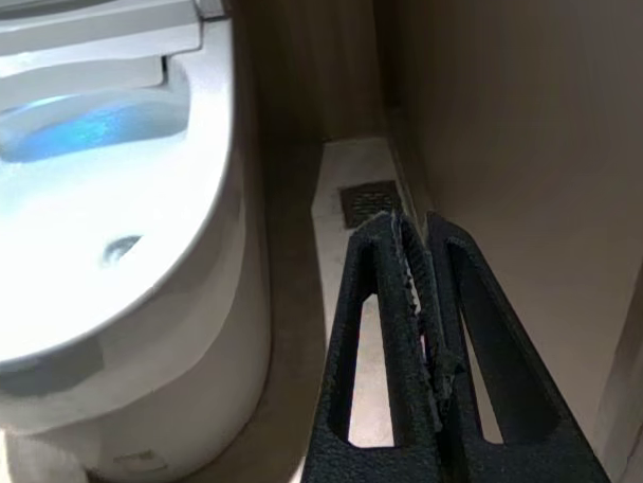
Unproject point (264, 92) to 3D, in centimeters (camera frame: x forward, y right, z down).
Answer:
(120.5, -10.0, -25.9)

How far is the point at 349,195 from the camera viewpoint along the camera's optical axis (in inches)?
46.99

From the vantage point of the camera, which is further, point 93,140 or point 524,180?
point 93,140

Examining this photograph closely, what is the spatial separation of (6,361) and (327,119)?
86.7cm

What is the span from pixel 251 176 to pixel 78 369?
12.38 inches

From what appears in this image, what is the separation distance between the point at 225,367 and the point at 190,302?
200 millimetres

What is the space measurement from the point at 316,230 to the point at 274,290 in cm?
14.2

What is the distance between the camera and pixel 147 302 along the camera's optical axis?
527 millimetres

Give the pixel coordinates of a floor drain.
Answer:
(368, 199)

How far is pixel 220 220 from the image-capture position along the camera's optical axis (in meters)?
0.598

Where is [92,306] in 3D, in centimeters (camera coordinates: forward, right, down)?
(51.5, -17.2, 4.9)

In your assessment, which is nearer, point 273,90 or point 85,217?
point 85,217

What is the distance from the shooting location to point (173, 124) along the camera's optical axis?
2.750 feet

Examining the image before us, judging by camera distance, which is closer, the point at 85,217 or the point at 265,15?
the point at 85,217

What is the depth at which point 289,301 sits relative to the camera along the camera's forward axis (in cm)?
104.1

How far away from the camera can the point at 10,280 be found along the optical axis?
2.579 ft

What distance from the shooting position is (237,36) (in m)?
0.811

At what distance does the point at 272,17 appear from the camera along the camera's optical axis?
3.613ft
